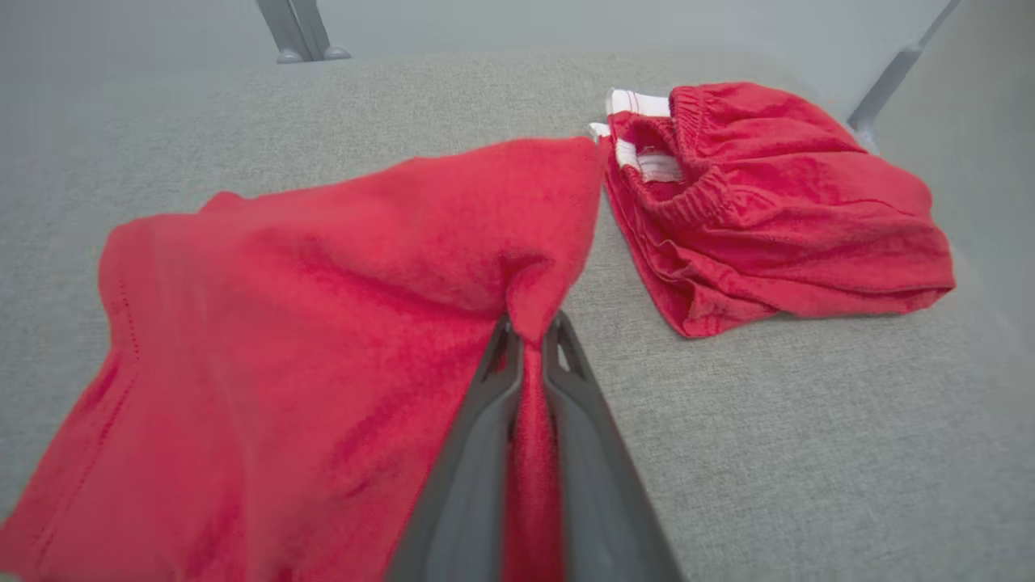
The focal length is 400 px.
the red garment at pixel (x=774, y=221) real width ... 0.150 m
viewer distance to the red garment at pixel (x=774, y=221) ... 0.176 m
